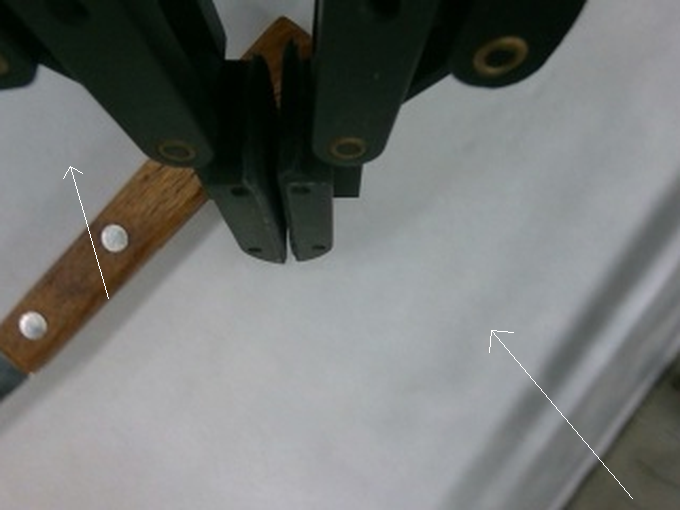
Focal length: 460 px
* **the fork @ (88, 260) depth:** 9.0 cm
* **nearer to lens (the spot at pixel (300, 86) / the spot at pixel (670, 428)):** The spot at pixel (300, 86)
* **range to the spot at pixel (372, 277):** 11.3 cm
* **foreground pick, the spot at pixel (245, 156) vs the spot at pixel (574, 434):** The spot at pixel (245, 156)
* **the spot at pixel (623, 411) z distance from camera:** 11.8 cm
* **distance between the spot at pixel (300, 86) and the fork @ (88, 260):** 5.5 cm
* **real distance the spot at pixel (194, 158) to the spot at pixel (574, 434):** 11.3 cm
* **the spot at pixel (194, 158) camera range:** 6.7 cm
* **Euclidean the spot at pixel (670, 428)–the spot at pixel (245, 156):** 10.8 cm
